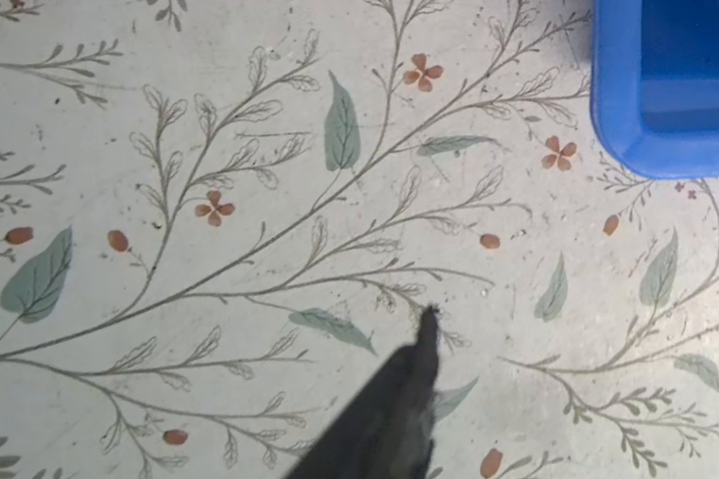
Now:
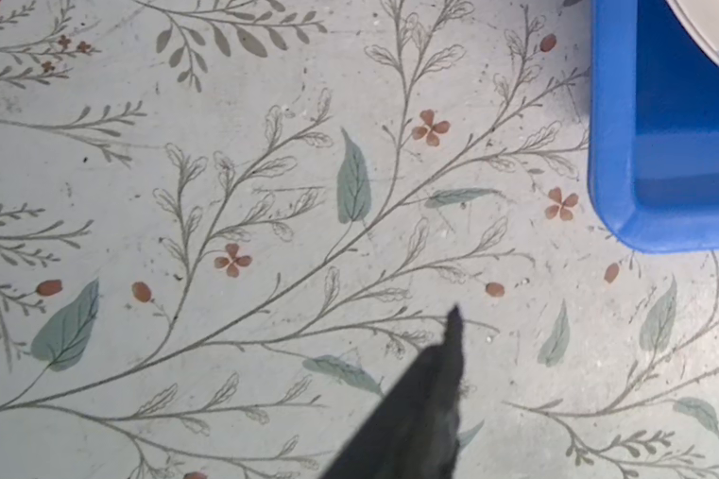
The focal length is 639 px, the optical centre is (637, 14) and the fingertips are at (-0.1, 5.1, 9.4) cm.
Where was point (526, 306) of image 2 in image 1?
[522, 259]
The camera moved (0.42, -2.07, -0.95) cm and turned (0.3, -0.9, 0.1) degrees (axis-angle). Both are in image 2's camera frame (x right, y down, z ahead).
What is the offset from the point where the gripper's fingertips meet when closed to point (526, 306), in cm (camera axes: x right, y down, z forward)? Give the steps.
Same point in image 1: (522, 259)
Lens distortion: small, but non-square pixels can throw off triangulation
Depth by eye ≈ 27.0 cm
Right of the camera ≈ -4.7 cm
Down from the camera ≈ 11.5 cm
From the fingertips = (right, down, depth) - fingertips = (-4.7, 11.5, 27.0) - (-0.1, 5.1, 9.4) = (-4.6, 6.4, 17.6) cm
If I closed now, would that point be between the fingertips? no
